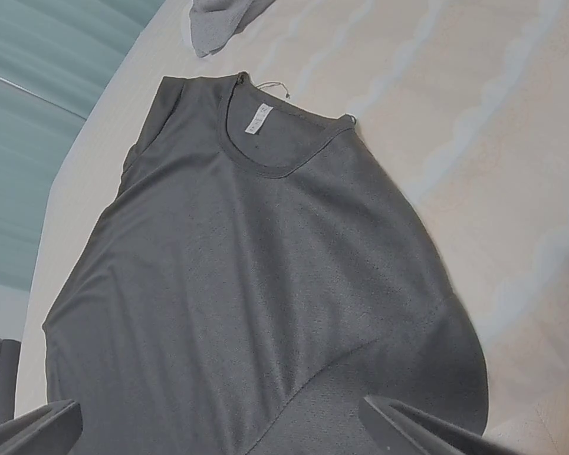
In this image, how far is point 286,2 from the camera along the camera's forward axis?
34.6 cm

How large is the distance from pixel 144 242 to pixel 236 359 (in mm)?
213

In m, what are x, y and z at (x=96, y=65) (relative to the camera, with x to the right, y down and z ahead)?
(-0.923, -0.870, 1.286)

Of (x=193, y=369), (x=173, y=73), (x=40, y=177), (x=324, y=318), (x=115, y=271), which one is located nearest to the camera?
(x=324, y=318)

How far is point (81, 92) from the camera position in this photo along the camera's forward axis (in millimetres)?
1326

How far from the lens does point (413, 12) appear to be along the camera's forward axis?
0.715 feet

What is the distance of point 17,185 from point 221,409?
6.788ft

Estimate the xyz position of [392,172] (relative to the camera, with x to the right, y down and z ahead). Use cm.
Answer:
(6.7, -3.4, 18.9)

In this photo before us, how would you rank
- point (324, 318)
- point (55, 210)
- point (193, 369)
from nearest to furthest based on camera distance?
point (324, 318), point (193, 369), point (55, 210)

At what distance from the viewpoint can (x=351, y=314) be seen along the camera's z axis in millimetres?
163

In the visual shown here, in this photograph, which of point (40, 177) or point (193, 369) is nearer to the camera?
point (193, 369)

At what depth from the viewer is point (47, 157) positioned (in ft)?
4.711

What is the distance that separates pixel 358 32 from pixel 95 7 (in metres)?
1.562

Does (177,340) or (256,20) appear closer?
(177,340)

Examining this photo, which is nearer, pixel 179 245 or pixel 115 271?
pixel 179 245

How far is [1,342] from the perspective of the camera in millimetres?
1534

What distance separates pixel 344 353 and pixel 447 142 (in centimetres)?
13.2

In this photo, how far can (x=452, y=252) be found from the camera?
5.97 inches

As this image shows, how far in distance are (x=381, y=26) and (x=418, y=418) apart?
274 mm

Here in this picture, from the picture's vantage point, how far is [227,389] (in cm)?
19.2

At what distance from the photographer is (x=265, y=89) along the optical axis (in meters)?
0.302

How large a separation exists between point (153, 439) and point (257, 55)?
418 mm

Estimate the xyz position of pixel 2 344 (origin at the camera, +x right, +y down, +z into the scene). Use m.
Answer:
(-2.032, 0.849, 1.521)
